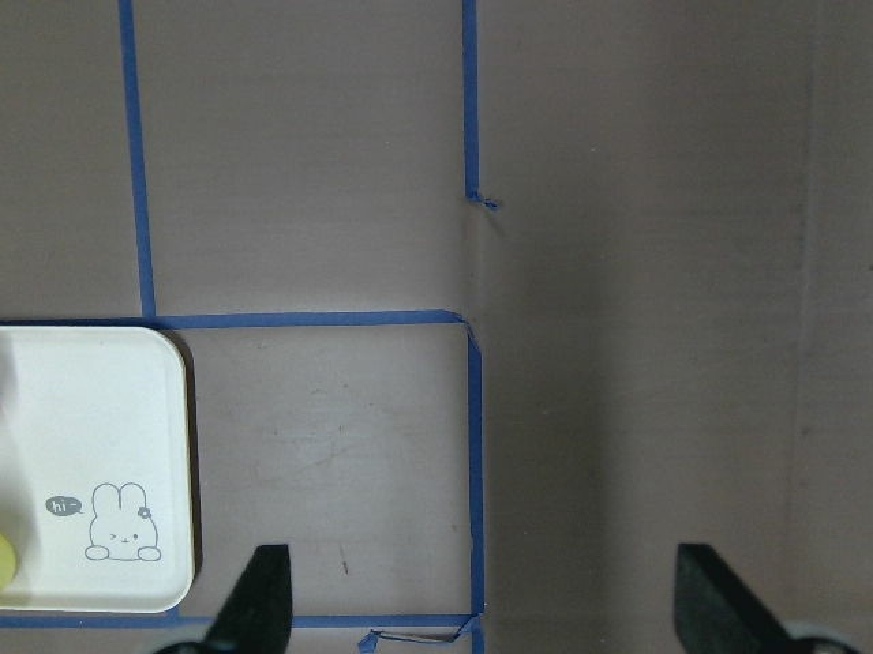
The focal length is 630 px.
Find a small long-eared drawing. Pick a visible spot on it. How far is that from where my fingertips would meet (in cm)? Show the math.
Where the fingertips would meet: pixel (489, 556), depth ≈ 16.0 cm
Small long-eared drawing: pixel (123, 525), depth ≈ 48.6 cm
Forward = object depth - fingertip depth = 48.6 - 16.0 = 32.6 cm
Right of the fingertips ≈ -25.6 cm
Down from the fingertips ≈ 9.3 cm
Distance = √(forward² + right² + down²) = √(32.6² + (-25.6)² + 9.3²) = 42.5 cm
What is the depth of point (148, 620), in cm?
49.7
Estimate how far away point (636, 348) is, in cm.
46.5
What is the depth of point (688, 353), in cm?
46.5
